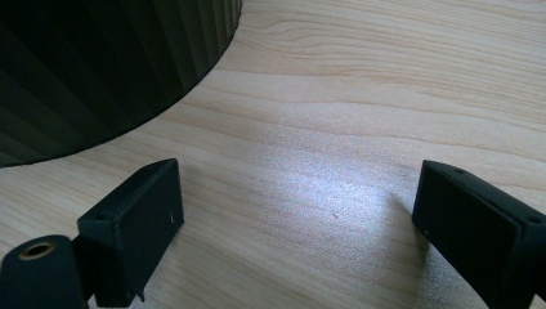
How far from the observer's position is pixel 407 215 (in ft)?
0.329

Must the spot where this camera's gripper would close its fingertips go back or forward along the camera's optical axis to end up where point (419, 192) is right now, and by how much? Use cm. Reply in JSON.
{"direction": "back", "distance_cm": 2.9}

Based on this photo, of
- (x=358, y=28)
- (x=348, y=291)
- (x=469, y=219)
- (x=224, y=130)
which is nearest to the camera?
(x=469, y=219)

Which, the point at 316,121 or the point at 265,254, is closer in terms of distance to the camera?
the point at 265,254

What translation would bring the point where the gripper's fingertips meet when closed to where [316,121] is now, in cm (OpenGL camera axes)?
(1.0, 2.0, -0.6)

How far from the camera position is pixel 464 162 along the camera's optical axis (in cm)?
11.0

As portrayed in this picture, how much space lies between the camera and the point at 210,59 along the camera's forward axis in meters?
0.127

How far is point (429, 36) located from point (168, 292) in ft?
0.540

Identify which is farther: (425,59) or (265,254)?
(425,59)

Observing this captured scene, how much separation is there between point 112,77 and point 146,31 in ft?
0.061

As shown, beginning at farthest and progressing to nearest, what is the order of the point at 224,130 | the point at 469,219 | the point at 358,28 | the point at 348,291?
the point at 358,28, the point at 224,130, the point at 348,291, the point at 469,219

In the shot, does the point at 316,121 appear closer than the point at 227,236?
No

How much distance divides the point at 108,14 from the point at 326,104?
8.4cm

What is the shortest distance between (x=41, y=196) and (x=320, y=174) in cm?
10.4

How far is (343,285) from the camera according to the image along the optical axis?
0.294 ft

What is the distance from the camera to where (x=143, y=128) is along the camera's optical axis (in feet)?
0.382

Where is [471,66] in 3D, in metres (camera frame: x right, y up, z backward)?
(0.096, 0.042, -0.134)

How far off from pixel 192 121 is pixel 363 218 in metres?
0.078

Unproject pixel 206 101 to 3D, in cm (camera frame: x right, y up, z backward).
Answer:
(-2.9, 2.3, -12.3)

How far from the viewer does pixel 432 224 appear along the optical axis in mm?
79

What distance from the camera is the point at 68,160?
0.110 m

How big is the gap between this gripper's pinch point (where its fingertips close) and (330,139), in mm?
19

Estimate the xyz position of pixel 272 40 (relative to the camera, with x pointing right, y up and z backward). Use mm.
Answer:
(0, 58, -141)

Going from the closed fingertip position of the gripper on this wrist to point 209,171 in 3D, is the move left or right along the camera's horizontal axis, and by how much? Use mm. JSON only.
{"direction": "left", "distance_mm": 33}

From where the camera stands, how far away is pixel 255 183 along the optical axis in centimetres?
10.6

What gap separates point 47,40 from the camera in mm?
70

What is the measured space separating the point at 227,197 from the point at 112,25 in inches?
2.54
